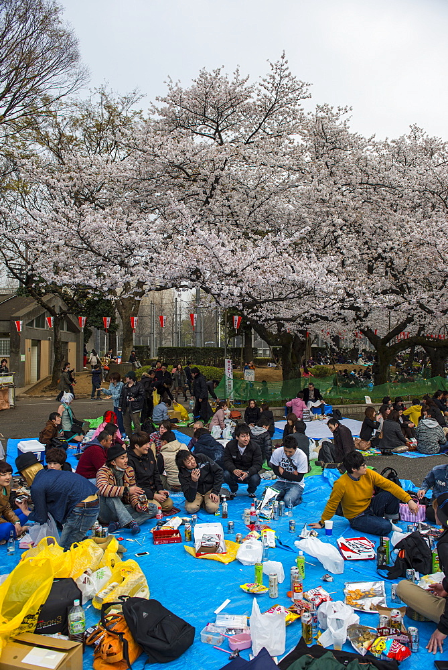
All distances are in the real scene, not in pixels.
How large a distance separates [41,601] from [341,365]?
39.8 meters

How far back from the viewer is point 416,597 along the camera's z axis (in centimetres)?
439

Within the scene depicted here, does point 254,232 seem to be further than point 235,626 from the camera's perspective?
Yes

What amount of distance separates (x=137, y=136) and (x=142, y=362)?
2249cm

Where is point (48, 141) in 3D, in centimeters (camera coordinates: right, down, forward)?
(-860, -950, 2466)

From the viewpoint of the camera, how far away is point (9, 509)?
643cm

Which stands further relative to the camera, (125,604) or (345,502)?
(345,502)

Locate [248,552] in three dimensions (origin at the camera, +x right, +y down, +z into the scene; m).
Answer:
(0.28, 2.47, 5.73)

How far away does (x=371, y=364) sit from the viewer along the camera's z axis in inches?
1630

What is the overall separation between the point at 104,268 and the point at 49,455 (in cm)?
1112

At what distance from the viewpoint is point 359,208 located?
749 inches

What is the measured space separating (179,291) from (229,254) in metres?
3.61

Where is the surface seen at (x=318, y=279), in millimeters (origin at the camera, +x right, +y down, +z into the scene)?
(2924, -1711, 15586)

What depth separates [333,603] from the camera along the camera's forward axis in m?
4.34

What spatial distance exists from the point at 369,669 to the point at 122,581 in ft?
8.30

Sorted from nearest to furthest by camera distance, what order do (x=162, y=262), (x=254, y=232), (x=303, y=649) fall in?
(x=303, y=649) → (x=162, y=262) → (x=254, y=232)

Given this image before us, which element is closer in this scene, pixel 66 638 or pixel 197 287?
pixel 66 638

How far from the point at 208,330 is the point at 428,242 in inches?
1500

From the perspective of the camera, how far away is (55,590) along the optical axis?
4273mm

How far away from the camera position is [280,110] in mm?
18125

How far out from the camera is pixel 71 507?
18.4ft

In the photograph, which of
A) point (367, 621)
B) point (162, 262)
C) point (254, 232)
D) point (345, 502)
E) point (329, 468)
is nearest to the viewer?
point (367, 621)

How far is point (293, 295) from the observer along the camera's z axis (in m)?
16.9
